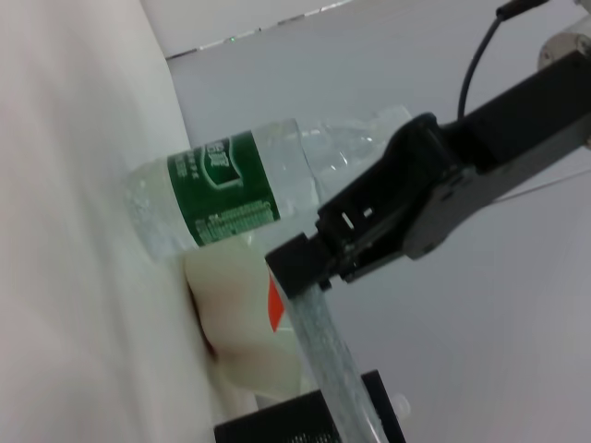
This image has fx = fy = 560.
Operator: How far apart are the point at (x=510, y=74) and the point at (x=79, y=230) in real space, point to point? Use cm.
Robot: 70.3 cm
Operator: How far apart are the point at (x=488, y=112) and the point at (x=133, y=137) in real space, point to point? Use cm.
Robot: 28.3 cm
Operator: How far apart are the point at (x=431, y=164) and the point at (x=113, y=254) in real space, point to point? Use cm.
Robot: 15.8 cm
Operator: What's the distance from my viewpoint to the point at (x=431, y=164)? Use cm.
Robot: 18.8 cm
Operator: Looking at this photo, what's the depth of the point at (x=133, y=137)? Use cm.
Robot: 40.9 cm
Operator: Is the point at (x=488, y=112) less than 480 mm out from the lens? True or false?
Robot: True
